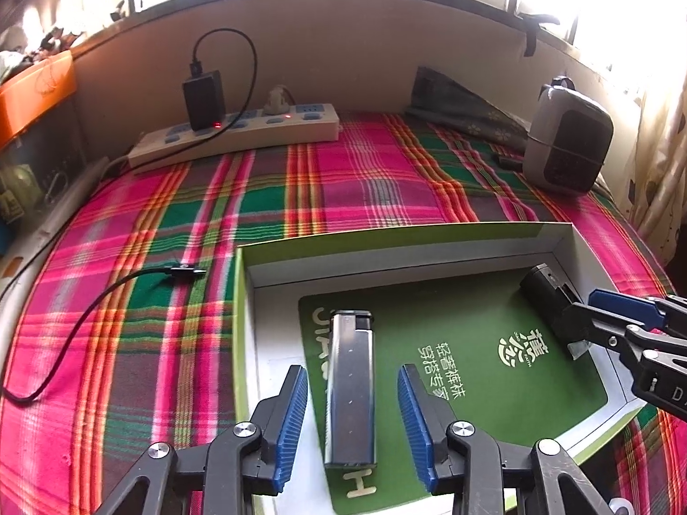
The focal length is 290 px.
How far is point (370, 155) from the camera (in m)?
0.281
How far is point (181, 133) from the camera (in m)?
0.266
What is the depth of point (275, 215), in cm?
21.0
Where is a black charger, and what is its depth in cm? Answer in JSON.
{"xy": [203, 99], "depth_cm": 24.0}
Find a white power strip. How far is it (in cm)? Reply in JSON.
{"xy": [237, 135], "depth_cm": 26.6}
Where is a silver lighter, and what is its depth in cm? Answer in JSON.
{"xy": [351, 388], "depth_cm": 12.9}
